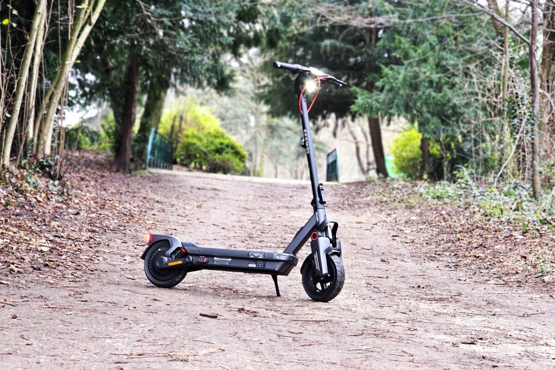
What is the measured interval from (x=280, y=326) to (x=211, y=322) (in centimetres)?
46

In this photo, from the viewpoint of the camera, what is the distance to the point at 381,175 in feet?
68.9

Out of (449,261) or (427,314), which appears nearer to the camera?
(427,314)

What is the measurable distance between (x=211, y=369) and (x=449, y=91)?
1469 cm

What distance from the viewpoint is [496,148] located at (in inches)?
560

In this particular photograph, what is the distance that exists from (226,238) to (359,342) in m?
4.47

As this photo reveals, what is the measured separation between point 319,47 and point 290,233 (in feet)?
41.5

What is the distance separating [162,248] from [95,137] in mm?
13359

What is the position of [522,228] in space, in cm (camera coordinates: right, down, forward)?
(333, 59, 876)

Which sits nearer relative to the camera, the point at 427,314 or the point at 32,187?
the point at 427,314

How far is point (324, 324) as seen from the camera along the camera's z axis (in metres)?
4.42

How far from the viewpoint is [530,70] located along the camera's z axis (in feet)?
33.4

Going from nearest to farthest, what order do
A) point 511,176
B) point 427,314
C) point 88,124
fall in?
1. point 427,314
2. point 511,176
3. point 88,124

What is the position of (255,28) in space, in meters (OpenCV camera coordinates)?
(-0.63, -4.49, 18.52)

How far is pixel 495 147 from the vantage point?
1473 centimetres

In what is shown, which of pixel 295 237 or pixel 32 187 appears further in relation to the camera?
pixel 32 187

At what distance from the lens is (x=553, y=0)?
1023 cm

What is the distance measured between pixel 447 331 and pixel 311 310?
3.31 ft

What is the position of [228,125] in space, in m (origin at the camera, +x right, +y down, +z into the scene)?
(-3.01, -3.66, 39.41)

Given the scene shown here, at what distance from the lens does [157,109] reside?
19.9 metres

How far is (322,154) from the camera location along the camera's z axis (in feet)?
141

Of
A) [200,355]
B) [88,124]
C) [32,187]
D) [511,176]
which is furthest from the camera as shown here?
[88,124]

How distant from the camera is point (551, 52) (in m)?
12.4
